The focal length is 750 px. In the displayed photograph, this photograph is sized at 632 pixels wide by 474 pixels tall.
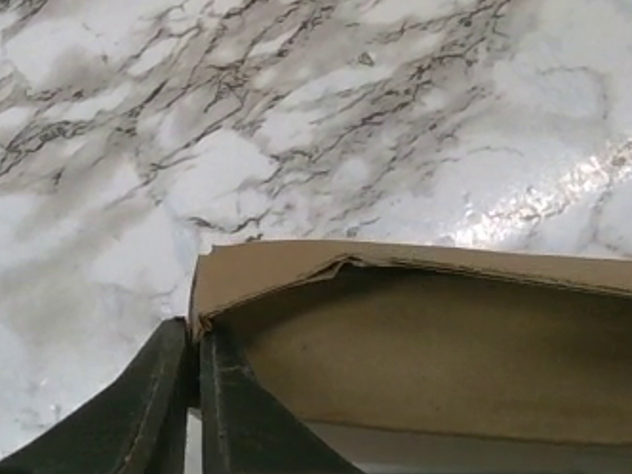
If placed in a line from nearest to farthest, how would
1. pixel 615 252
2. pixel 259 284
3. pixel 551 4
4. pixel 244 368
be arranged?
pixel 244 368 → pixel 259 284 → pixel 615 252 → pixel 551 4

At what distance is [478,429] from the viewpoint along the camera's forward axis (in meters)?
0.15

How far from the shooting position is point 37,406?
27.5cm

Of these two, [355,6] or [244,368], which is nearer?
[244,368]

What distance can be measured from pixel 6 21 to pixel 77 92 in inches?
1.92

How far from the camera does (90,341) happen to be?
280mm

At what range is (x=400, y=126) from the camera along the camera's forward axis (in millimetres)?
294

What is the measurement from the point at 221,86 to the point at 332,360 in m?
0.18

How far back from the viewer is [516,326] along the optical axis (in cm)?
15.8

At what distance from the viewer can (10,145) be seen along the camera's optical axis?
299 mm

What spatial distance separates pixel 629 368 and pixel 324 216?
147 millimetres

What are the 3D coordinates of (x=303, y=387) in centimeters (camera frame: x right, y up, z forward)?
(-0.3, -3.1, 15.2)

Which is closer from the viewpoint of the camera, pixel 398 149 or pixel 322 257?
pixel 322 257

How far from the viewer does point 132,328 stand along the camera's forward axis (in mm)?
280

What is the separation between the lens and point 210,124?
29.7cm

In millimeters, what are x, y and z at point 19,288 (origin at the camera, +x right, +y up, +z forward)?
(-118, -20, 285)

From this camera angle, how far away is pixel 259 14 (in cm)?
30.7

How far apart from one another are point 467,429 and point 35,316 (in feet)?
0.62

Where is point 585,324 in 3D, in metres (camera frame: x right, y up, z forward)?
(0.055, -0.018, 0.160)

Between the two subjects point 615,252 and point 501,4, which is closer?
point 615,252

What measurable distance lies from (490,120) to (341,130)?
0.06m

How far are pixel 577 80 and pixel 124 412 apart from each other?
0.25 meters

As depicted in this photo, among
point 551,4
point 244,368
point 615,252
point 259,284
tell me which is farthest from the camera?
point 551,4
